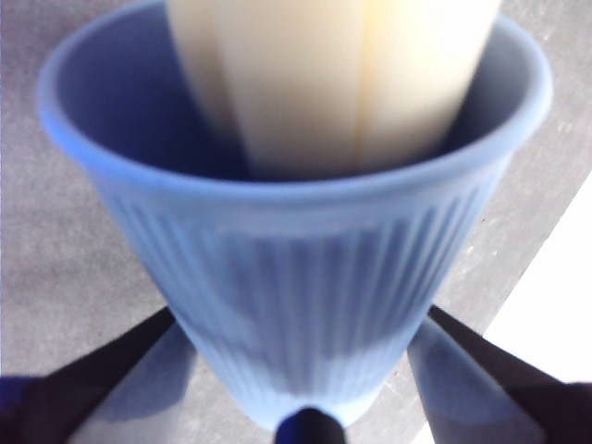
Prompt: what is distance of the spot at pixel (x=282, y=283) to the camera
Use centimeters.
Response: 6.4 centimeters

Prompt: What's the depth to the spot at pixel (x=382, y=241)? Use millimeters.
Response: 60 millimeters

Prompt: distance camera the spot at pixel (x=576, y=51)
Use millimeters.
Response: 358 millimeters

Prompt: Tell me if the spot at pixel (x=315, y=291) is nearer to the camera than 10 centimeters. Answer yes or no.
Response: yes

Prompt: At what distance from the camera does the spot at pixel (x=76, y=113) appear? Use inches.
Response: 2.9 inches

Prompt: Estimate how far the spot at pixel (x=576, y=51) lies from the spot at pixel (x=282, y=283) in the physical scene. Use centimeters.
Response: 40.8 centimeters

